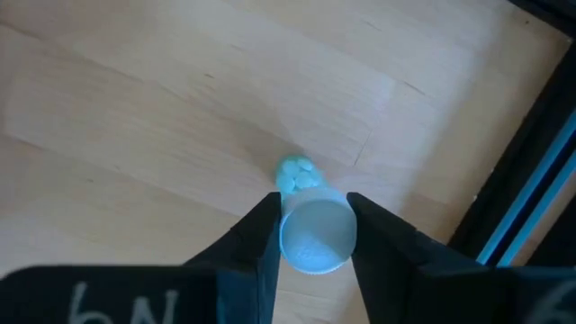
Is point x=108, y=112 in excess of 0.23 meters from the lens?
no
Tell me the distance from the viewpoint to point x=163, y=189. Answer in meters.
It's about 0.143 meters away.
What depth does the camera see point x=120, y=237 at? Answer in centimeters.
14.8 centimeters.
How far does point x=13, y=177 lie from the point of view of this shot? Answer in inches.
It's 5.4 inches away.
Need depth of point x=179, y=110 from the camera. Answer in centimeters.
Close to 13.4 centimeters.
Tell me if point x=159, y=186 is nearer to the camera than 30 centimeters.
yes
